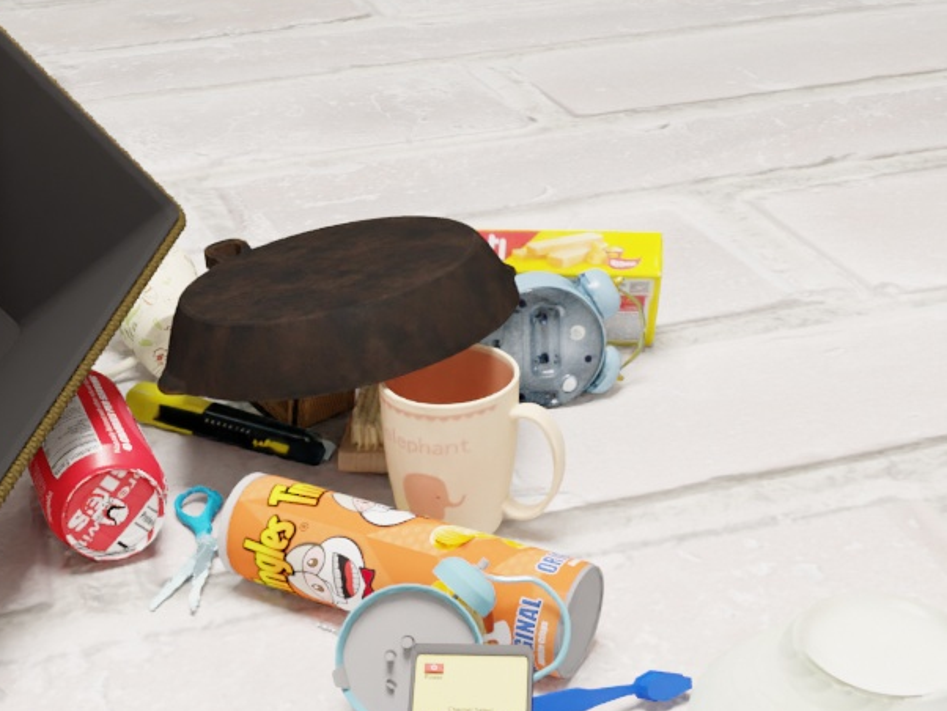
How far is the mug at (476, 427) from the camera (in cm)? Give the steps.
Edge pixels: (382, 440), (564, 440)
Actual size parallel to the image plane ≈ 10.8 cm
Size in the image = 564 − 382 = 182 px
Focal length ≈ 1440 px
Distance = focal length × actual size / size in the image = 1440 × 10.8 / 182 = 85.5 cm
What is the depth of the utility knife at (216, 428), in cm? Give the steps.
Edge pixels: (125, 396), (332, 453)
Actual size parallel to the image plane ≈ 14.5 cm
Size in the image = √((332 − 125)² + (453 − 396)²) = 215 px
Distance = focal length × actual size / size in the image = 1440 × 14.5 / 215 = 97.1 cm
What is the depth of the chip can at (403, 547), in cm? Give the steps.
Edge pixels: (221, 508), (596, 632)
Actual size parallel to the image plane ≈ 21.8 cm
Size in the image = √((596 − 221)² + (632 − 508)²) = 395 px
Distance = focal length × actual size / size in the image = 1440 × 21.8 / 395 = 79.5 cm
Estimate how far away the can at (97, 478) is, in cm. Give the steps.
Edge pixels: (70, 401), (147, 548)
Actual size parallel to the image plane ≈ 10.4 cm
Size in the image = √((147 − 70)² + (548 − 401)²) = 166 px
Distance = focal length × actual size / size in the image = 1440 × 10.4 / 166 = 90.2 cm
